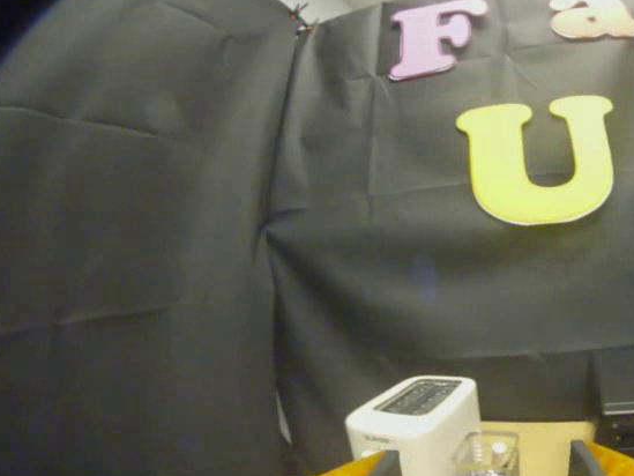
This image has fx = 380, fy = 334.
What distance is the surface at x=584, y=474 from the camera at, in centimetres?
7.9 centimetres.
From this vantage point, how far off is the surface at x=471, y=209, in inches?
29.2 inches.
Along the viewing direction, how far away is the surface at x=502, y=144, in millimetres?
736 millimetres.
